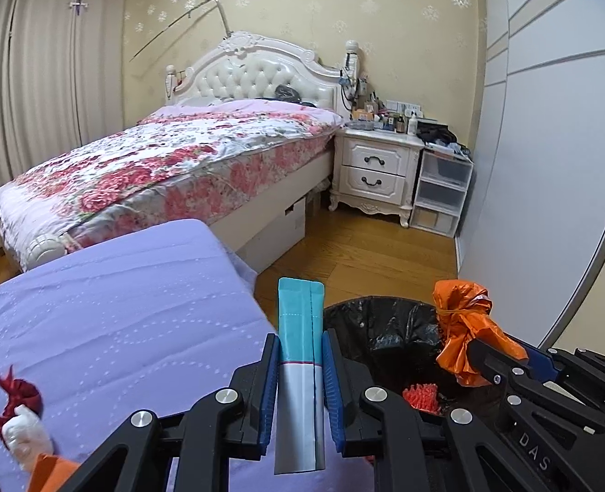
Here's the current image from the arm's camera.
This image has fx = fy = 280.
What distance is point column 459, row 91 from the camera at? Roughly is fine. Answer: Approximately 59 inches.
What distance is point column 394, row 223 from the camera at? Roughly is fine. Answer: Approximately 70 inches.
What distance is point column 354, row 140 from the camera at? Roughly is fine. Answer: Approximately 63 inches.
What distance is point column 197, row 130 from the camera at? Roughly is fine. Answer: Approximately 47 inches.
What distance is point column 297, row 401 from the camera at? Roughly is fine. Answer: Approximately 4 inches.
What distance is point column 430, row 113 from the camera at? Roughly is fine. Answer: Approximately 66 inches.
